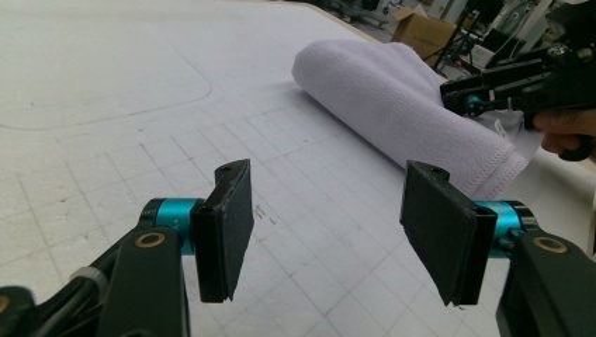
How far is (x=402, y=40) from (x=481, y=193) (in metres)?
2.703

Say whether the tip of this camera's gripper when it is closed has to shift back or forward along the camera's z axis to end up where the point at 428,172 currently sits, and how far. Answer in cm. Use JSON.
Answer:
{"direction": "back", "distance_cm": 2.1}

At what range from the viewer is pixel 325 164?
224mm

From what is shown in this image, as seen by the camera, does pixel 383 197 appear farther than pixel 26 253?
Yes

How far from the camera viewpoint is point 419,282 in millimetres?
169

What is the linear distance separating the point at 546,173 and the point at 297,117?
271 millimetres

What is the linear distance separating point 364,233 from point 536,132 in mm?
212

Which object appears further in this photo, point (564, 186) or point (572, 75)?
point (564, 186)

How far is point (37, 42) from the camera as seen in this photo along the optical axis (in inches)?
9.35

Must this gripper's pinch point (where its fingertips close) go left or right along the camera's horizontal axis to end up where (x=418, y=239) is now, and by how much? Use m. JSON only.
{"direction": "right", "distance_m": 0.027}

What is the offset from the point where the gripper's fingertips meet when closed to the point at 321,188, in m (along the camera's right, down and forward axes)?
(0.006, 0.006, 0.090)

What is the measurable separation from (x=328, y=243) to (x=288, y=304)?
43 millimetres

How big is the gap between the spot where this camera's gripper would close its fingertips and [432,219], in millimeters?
40

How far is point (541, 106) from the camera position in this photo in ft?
0.834

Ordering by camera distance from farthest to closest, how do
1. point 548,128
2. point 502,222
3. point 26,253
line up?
1. point 548,128
2. point 26,253
3. point 502,222

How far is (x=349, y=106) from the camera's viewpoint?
25.1 centimetres

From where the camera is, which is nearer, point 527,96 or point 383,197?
point 383,197

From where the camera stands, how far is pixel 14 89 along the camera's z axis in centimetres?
19.3

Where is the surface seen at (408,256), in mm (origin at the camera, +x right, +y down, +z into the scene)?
(65, 52, 180)

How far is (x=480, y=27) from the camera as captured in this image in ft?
9.832

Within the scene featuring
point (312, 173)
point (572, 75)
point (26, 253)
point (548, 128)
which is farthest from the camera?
point (548, 128)

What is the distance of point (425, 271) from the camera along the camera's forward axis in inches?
6.92

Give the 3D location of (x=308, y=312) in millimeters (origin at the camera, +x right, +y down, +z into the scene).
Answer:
(5, 66, 139)

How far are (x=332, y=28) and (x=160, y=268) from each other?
51.1 centimetres

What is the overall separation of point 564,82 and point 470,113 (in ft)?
0.228

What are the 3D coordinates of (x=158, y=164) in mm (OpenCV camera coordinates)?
(-82, -2, 179)

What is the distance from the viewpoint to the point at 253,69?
30.6cm
